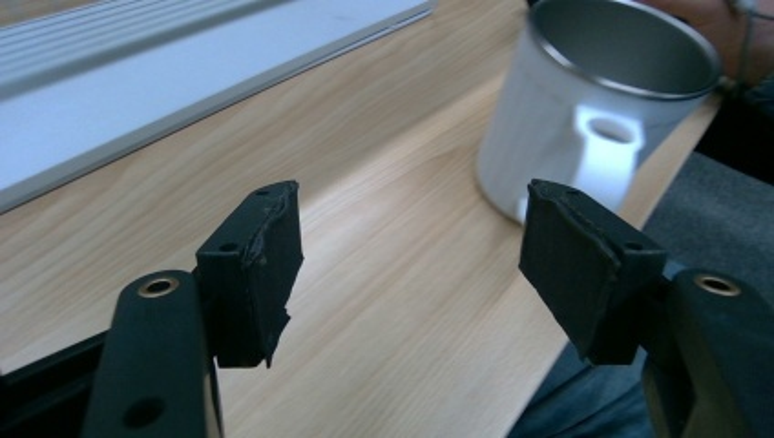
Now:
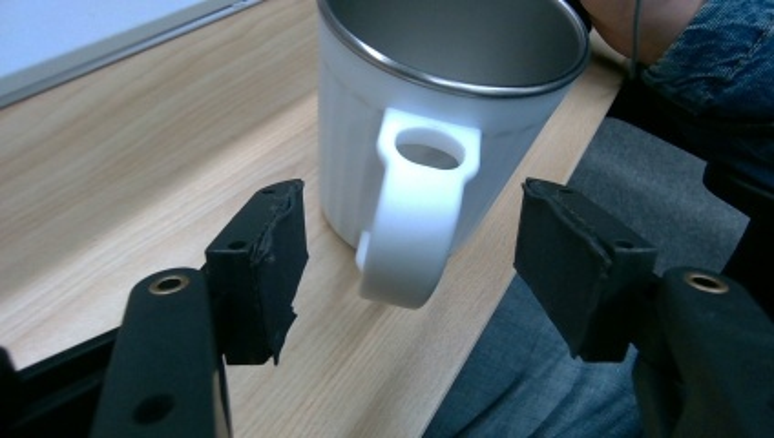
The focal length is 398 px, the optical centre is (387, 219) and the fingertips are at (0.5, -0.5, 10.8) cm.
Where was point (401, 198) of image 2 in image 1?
[593, 161]
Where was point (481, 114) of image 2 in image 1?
[643, 110]
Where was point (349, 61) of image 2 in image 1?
[549, 70]
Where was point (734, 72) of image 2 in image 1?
out of view
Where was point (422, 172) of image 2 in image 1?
[608, 145]
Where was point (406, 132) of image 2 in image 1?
[592, 120]
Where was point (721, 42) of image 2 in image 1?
out of view
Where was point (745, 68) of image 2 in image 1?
out of view
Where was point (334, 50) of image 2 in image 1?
[537, 62]
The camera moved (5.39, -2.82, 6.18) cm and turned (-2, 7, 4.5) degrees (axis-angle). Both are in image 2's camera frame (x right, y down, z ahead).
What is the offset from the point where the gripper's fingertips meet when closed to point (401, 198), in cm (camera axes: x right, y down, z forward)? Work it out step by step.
Match in image 1: (593, 161)
Lens distortion: small
Without the rotation = (593, 161) rotated by (2, -7, -4.5) degrees = (530, 137)
Parallax in x = 530 - 401 = 129 px
Pixels from centre = 530 - 387 = 143 px
Depth = (focal length × move right - pixels from centre × move ahead) / parallax = (398 × 5.39 - 143 × 6.18) / 129 = (2145.22 - 883.74) / 129 = 1261.48 / 129 = 9.8 cm
Right of the camera = (x - centre x) × depth / focal length = (401 - 387) × 9.8 / 398 = 0.3 cm
Down from the camera = (y - centre y) × depth / focal length = (198 - 219) × 9.8 / 398 = -0.5 cm
Offset = (right, down, depth) - fingertips = (0.3, -0.5, 9.8) - (0.5, -0.5, 10.8) = (-0.2, 0.0, -1.0) cm
Would closing now pinch that exact spot? yes
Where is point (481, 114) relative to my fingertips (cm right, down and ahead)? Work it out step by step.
Match in image 1: (643, 110)
Lens distortion: small
Without the rotation = (643, 110) rotated by (2, -7, -4.5) degrees = (572, 86)
Parallax in x = 572 - 481 = 91 px
Pixels from centre = 572 - 387 = 185 px
Depth = (focal length × move right - pixels from centre × move ahead) / parallax = (398 × 5.39 - 185 × 6.18) / 91 = (2145.22 - 1143.3) / 91 = 1001.92 / 91 = 11.0 cm
Right of the camera = (x - centre x) × depth / focal length = (481 - 387) × 11.0 / 398 = 2.6 cm
Down from the camera = (y - centre y) × depth / focal length = (114 - 219) × 11.0 / 398 = -2.9 cm
Offset = (right, down, depth) - fingertips = (2.6, -2.9, 11.0) - (0.5, -0.5, 10.8) = (2.1, -2.4, 0.2) cm
Would closing now pinch that exact spot? no
